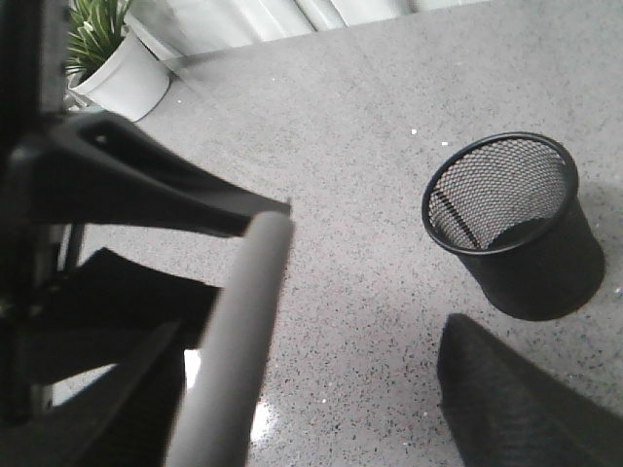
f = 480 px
Tell me the distance from the camera to the spot at (305, 154). Reply in plain English.
Answer: It's about 59.6 centimeters away.
Does the spot at (106, 103) appear closer to the camera than the spot at (577, 162) in this picture?
Answer: nope
Say the depth of the spot at (516, 359). Reply in plain English.
Answer: Close to 9.0 centimeters.
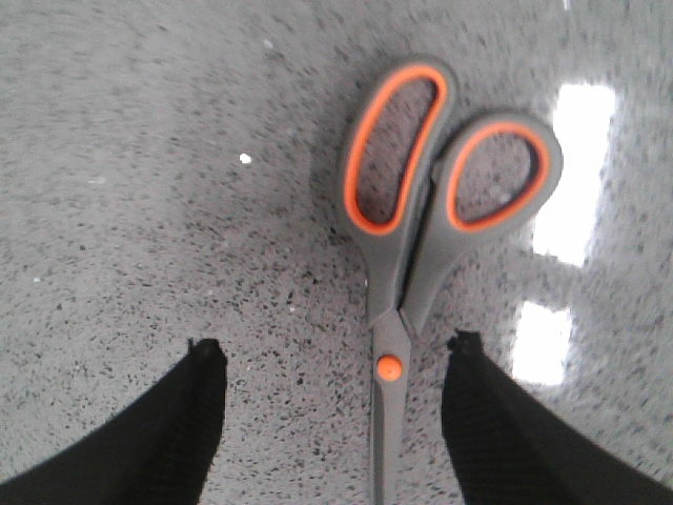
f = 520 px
Tell me the distance from the camera to the spot at (552, 108). Reply in plain English.
Answer: It's about 19.3 centimeters away.
Does the spot at (505, 208) appear closer to the camera than the spot at (122, 181) in this picture?
Answer: yep
Say the depth of the spot at (478, 134). Reply in plain English.
Answer: Close to 18.9 centimeters.
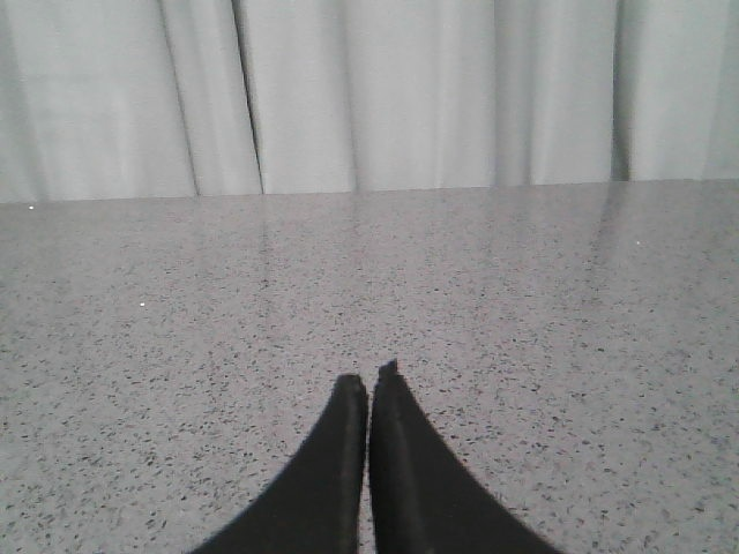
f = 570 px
Tell me the distance from the camera to the spot at (413, 534). Reply in plain English.
Answer: It's about 6.4 centimeters away.
Does the spot at (292, 345) appear closer to the camera than the spot at (207, 30) in this picture?
Answer: yep
Say the depth of the spot at (352, 320). Reply in plain English.
Answer: Close to 36.1 centimeters.
